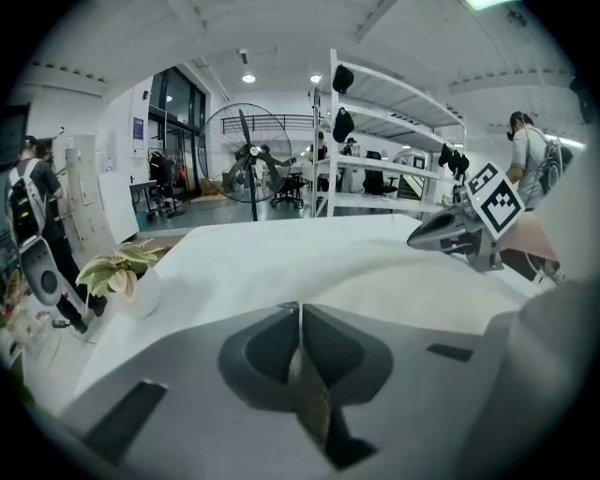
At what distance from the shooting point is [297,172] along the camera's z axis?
2.331 meters

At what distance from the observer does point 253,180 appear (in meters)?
1.114

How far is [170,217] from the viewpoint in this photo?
2.155 metres

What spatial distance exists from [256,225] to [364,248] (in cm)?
25.4

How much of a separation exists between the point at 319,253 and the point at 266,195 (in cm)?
108.1

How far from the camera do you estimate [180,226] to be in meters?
1.755

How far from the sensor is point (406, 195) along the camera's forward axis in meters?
4.208

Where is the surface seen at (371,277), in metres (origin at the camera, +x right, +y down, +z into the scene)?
(0.094, 0.053, 0.168)

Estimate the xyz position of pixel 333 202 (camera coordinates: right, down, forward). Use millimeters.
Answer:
(283, -284, 1144)

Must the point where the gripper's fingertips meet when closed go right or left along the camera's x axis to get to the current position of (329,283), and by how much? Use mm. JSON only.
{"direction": "right", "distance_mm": 28}

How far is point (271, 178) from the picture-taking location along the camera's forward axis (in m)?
1.152

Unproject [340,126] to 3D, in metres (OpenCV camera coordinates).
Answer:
(0.300, -0.802, 0.847)

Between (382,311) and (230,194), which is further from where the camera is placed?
(230,194)

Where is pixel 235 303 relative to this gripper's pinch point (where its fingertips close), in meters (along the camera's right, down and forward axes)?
(-0.073, 0.015, 0.021)

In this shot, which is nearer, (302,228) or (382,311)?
(382,311)

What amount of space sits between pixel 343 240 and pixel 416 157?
1.795m

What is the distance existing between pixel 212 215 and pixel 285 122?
6.050 metres

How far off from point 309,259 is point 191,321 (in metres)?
0.166

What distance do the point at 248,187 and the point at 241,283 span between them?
45.24 inches

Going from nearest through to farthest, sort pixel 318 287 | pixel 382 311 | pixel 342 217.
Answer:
pixel 382 311 → pixel 318 287 → pixel 342 217

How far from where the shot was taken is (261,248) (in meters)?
0.238

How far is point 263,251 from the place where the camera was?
0.229 metres

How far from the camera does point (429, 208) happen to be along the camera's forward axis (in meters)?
1.359

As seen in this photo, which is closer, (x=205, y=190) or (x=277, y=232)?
(x=277, y=232)

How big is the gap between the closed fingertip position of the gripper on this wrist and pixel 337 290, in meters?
0.055

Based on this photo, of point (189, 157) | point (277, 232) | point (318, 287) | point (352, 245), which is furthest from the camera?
point (189, 157)

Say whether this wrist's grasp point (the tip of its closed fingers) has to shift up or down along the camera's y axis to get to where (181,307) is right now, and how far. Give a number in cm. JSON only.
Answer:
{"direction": "down", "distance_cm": 2.2}
